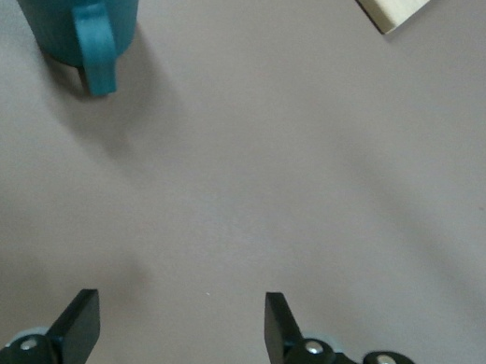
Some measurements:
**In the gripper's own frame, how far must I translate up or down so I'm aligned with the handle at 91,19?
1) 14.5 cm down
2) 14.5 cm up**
2

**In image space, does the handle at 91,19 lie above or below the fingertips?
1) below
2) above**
2

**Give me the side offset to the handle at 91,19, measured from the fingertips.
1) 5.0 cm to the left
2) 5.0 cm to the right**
1

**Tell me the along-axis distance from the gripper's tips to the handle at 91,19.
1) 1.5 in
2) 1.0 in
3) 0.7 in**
1

